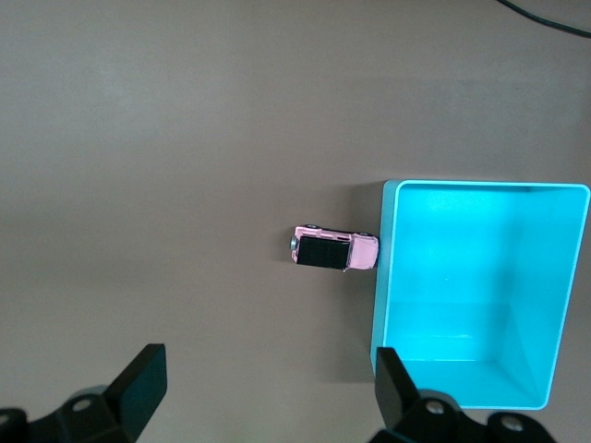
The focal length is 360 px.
distance the toy at (317, 246) and the teal bin at (476, 263)
=> 10.3 in.
How much length does the toy at (317, 246) have?
=> 5.1 in.
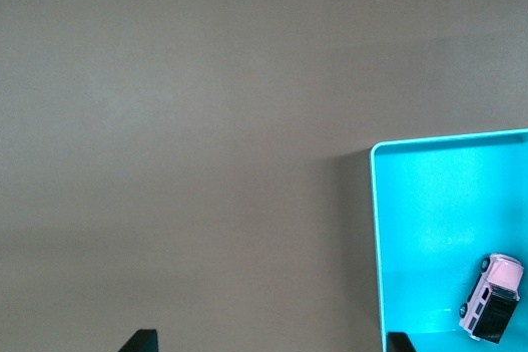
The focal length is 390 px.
distance the toy at (487, 310) and the teal bin at (458, 200)
=> 6.4 in.
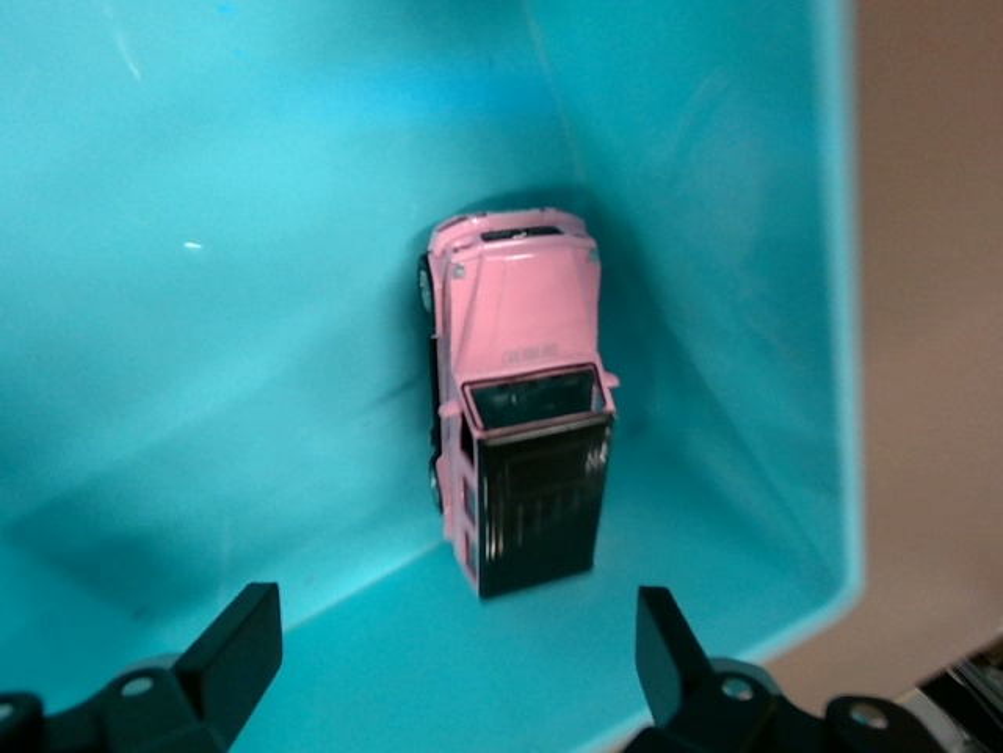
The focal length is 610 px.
distance the pink jeep toy at (524, 408) and the teal bin at (231, 173)
=> 4.4 in.
